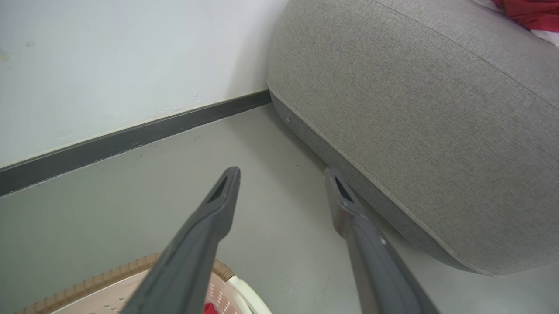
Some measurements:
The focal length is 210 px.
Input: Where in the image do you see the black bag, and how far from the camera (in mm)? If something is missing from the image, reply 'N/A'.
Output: N/A
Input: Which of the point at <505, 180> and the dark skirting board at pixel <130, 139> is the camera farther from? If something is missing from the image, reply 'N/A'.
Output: the dark skirting board at pixel <130, 139>
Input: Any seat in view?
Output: yes
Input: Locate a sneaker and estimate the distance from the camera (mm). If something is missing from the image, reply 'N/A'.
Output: N/A
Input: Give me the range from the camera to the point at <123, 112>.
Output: about 367 millimeters
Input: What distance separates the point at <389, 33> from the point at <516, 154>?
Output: about 205 millimeters
